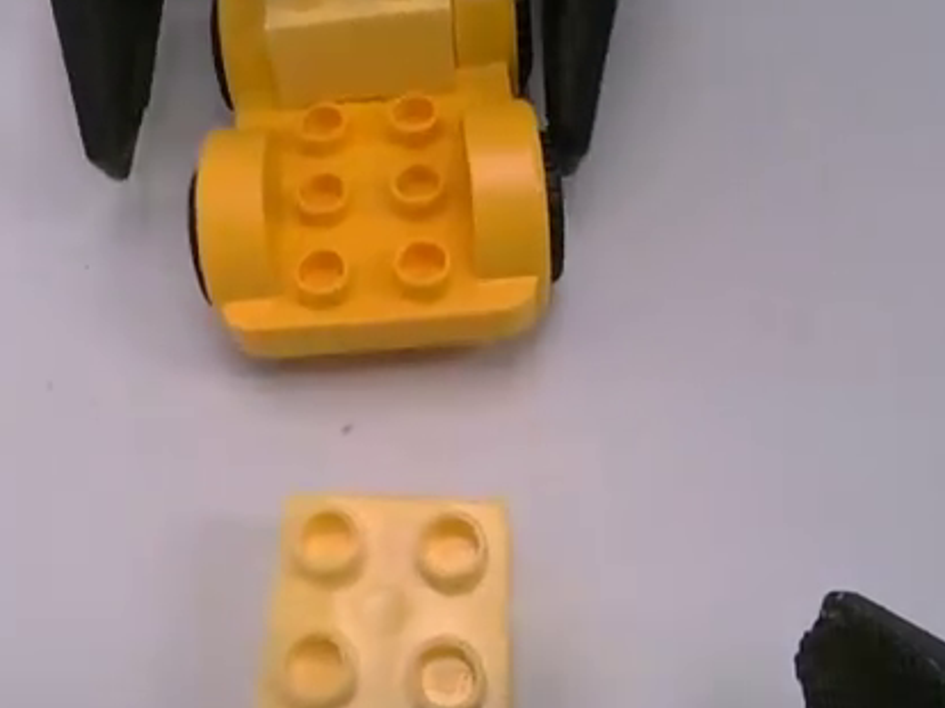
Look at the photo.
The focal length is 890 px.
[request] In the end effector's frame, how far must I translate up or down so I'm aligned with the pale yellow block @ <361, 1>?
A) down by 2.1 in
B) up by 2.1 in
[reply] B
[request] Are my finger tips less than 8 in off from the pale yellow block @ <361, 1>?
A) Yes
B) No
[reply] A
